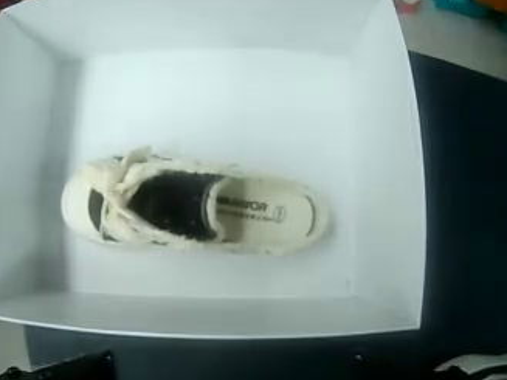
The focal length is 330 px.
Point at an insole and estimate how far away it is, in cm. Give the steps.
Pixel: (261, 214)
Edges: (265, 180), (265, 245)
Span in the image = 245 − 180 = 65 px
True span ≈ 6.4 cm
Distance = focal length × true span ÷ span in the image = 330 × 6.4 ÷ 65 = 32.5 cm
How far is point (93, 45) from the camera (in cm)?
31.7
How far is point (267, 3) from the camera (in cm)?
25.4
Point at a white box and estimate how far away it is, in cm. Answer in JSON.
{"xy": [261, 69], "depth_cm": 34.4}
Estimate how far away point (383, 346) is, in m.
0.345
